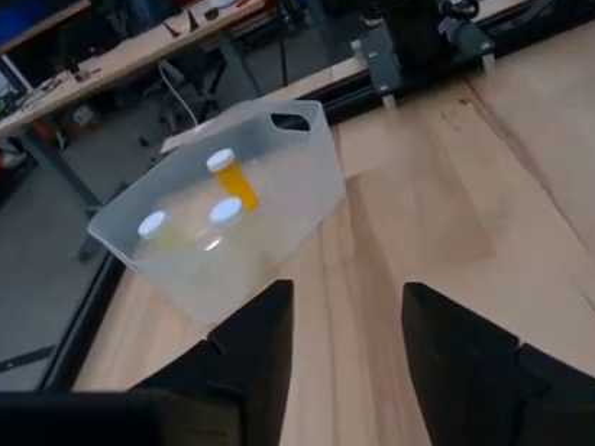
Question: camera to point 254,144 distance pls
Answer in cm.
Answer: Point 254,144 is at a depth of 47.3 centimetres.

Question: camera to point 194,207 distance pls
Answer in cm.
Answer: Point 194,207 is at a depth of 50.9 centimetres.

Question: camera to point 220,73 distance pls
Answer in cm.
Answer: Point 220,73 is at a depth of 344.9 centimetres.

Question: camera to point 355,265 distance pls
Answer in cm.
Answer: Point 355,265 is at a depth of 34.1 centimetres.

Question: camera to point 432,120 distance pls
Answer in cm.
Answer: Point 432,120 is at a depth of 44.5 centimetres.

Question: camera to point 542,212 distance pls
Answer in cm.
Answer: Point 542,212 is at a depth of 30.1 centimetres.

